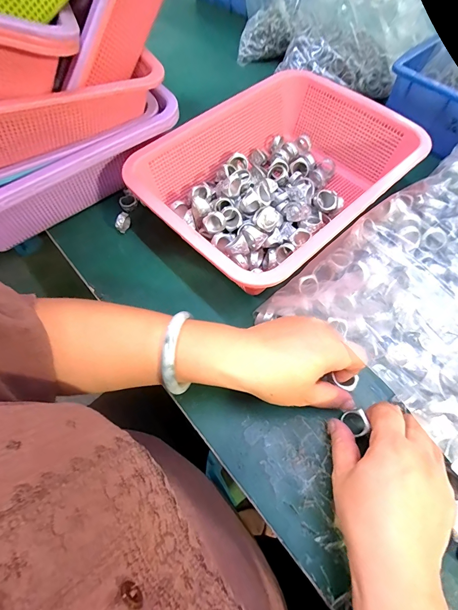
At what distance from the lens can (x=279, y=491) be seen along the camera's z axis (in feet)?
0.899

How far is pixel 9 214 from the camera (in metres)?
0.336

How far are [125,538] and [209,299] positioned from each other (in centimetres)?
23.0

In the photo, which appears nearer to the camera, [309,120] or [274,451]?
[274,451]

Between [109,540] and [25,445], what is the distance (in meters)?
0.067

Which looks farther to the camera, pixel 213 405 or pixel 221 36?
pixel 221 36

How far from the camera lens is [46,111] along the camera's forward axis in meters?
0.299

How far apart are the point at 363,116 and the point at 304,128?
0.283 ft

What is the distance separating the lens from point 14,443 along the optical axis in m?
0.173

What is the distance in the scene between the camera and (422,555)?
0.633 feet

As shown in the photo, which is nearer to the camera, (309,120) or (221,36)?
(309,120)

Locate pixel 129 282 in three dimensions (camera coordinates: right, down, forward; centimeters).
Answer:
(-11.4, -2.6, 37.1)

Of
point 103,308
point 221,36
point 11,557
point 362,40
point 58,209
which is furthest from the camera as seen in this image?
point 221,36

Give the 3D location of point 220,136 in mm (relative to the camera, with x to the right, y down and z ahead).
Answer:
(-11, -214, 412)

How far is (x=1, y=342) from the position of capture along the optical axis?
0.223 meters

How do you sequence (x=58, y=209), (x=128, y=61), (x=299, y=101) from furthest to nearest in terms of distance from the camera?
(x=299, y=101) → (x=58, y=209) → (x=128, y=61)

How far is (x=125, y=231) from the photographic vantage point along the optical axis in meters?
0.407

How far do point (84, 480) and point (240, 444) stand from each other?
14.8 centimetres

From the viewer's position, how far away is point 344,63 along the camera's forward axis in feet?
1.644

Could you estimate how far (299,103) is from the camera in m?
0.455

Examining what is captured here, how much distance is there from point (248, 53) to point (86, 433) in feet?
2.193

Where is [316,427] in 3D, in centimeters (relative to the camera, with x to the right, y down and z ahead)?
(8.0, 11.3, 29.9)

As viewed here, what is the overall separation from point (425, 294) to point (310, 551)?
0.256m
